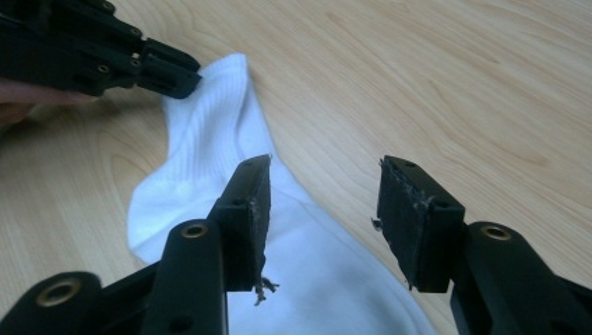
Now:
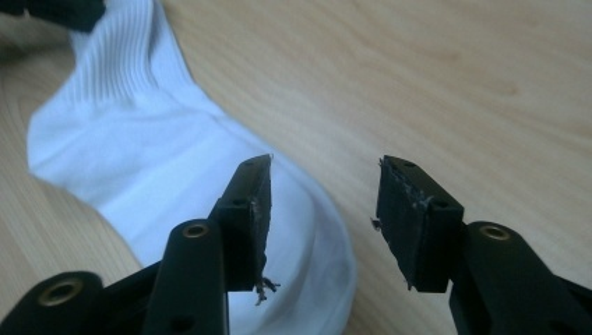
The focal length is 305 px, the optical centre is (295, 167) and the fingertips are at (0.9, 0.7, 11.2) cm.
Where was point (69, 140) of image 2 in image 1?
[167, 218]
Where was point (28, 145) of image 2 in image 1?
[129, 222]
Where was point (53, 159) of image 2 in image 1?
[153, 240]
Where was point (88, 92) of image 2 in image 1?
[189, 172]
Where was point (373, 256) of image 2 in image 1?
out of view
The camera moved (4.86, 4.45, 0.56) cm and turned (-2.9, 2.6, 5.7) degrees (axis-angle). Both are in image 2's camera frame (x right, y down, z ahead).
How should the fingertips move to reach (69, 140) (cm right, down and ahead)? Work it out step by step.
In image 1: (167, 218)
Lens distortion: small
Without the rotation = (167, 218) rotated by (2.9, -2.6, -5.7) degrees = (157, 216)
Parallax in x = 157 - 69 = 88 px
Pixels from centre = 157 - 295 = -138 px
Depth = (focal length * move right - pixels from centre * move ahead) / parallax = (305 * 4.86 - (-138) * 0.56) / 88 = (1482.3 - (-77.28)) / 88 = 1559.58 / 88 = 17.7 cm
Right of the camera: about -13.3 cm
Down from the camera: about -1.6 cm
Offset = (right, down, depth) - fingertips = (-13.3, -1.6, 17.7) - (0.9, 0.7, 11.2) = (-14.2, -2.3, 6.5) cm
Between the fingers? no
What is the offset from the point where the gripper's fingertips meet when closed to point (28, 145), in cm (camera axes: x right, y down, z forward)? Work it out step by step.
In image 1: (129, 222)
Lens distortion: small
Without the rotation = (129, 222) rotated by (2.9, -2.6, -5.7) degrees = (118, 225)
Parallax in x = 118 - 28 = 90 px
Pixels from centre = 118 - 295 = -177 px
Depth = (focal length * move right - pixels from centre * move ahead) / parallax = (305 * 4.86 - (-177) * 0.56) / 90 = (1482.3 - (-99.12)) / 90 = 1581.42 / 90 = 17.6 cm
Right of the camera: about -15.6 cm
Down from the camera: about -1.2 cm
Offset = (right, down, depth) - fingertips = (-15.6, -1.2, 17.6) - (0.9, 0.7, 11.2) = (-16.5, -1.9, 6.4) cm
Between the fingers? no
